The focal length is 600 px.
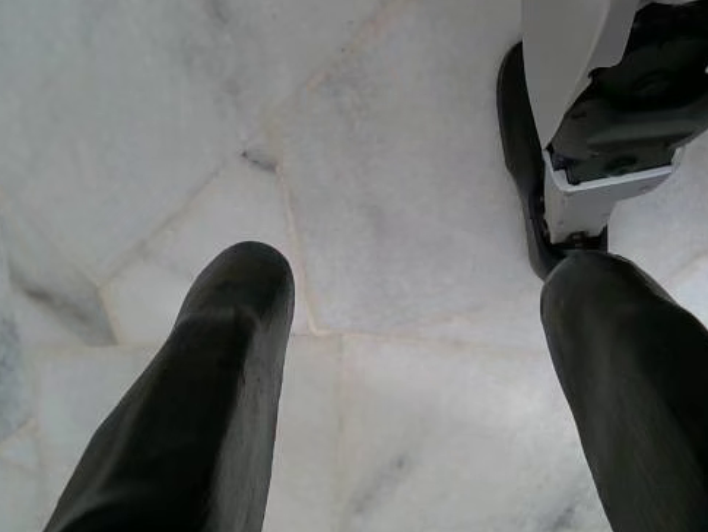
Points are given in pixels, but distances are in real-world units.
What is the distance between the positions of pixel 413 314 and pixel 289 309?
44.6 centimetres

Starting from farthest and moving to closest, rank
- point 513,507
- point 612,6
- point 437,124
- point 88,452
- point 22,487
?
point 22,487 → point 513,507 → point 437,124 → point 612,6 → point 88,452

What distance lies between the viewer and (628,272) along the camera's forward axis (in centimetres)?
9.0

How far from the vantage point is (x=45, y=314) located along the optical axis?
60.1cm

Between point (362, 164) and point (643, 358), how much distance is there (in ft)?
1.508

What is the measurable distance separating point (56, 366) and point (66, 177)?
0.631ft

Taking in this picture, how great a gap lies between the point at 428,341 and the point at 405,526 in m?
0.197

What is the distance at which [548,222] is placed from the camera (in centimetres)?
43.1

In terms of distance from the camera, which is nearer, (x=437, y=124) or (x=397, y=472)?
(x=437, y=124)

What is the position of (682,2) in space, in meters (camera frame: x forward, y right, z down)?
(0.164, 0.095, -0.076)

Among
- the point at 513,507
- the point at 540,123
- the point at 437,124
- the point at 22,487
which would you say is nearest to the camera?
the point at 540,123

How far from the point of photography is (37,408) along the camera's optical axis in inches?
24.70

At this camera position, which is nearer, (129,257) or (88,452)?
(88,452)

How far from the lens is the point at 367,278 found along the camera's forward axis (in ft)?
1.781

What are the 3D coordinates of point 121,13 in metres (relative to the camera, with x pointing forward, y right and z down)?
(0.519, -0.201, -0.219)

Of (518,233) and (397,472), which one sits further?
(397,472)

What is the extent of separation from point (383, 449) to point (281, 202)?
0.841ft

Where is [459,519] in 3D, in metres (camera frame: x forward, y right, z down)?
(0.582, 0.105, 0.250)

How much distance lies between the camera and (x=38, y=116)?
555 millimetres

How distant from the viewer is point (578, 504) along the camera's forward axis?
22.01 inches

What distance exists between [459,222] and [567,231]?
0.417 ft

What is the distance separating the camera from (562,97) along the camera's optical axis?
0.215 meters

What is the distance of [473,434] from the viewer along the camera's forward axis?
1.836 ft
